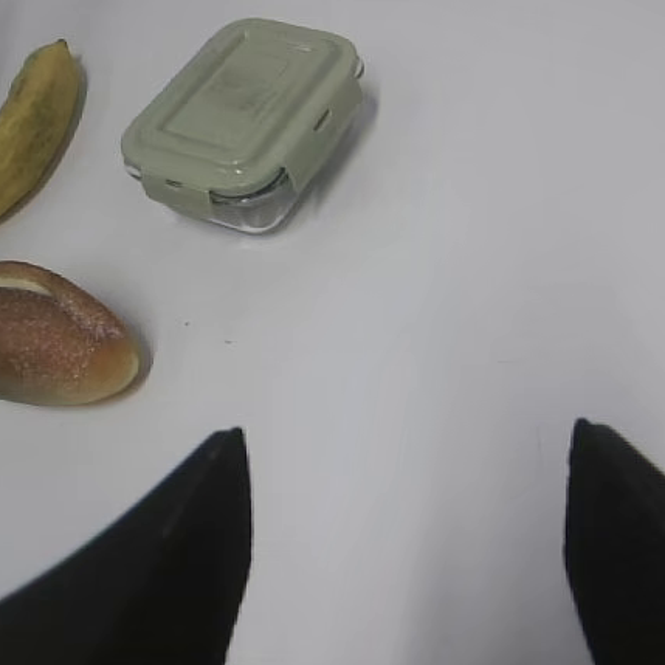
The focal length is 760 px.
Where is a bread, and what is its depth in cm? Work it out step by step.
Position in the image: (13, 332)
Endpoints: (9, 398), (50, 273)
Size in pixels = √((50 - 9)² + (398 - 273)²) = 132 px
Actual size ≈ 6.4 cm
Distance = focal length · actual size / size in pixels = 760 · 6.4 / 132 = 36.8 cm
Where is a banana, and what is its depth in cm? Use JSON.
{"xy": [10, 158], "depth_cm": 47.0}
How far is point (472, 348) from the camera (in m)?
0.40
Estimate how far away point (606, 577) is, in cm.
10.1
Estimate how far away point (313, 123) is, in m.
0.43
